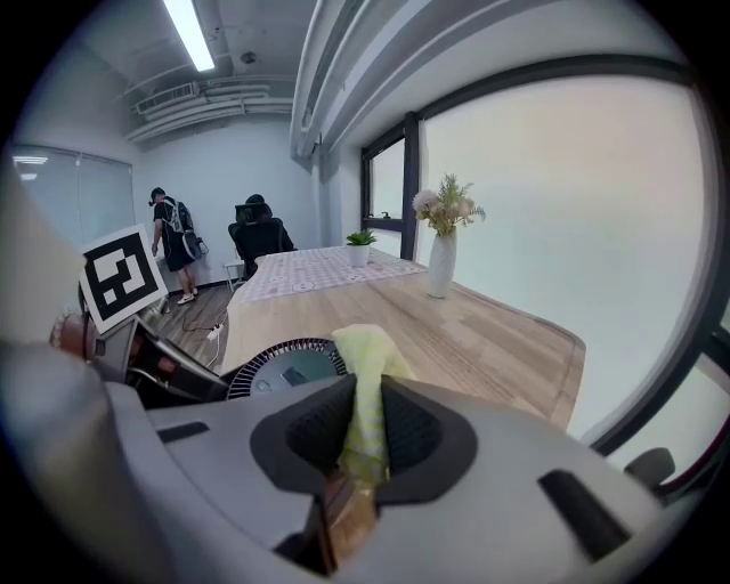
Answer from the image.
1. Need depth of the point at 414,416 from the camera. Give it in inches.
around 2.7 inches
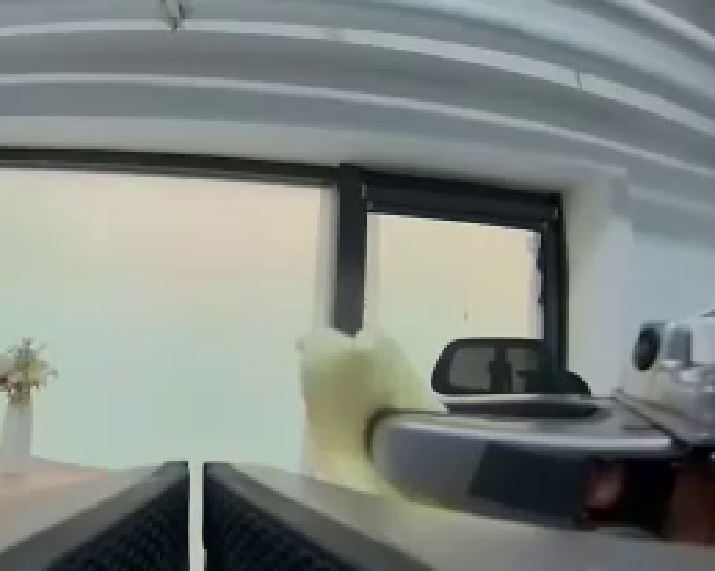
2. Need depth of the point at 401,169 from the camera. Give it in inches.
around 62.4 inches
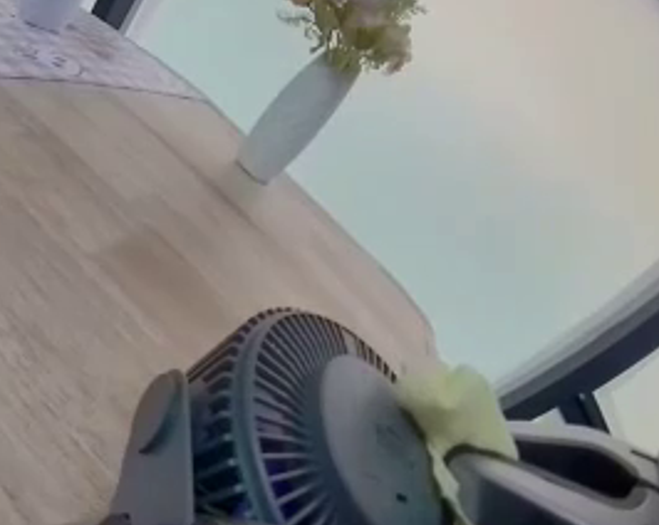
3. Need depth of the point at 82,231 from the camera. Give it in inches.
around 8.4 inches
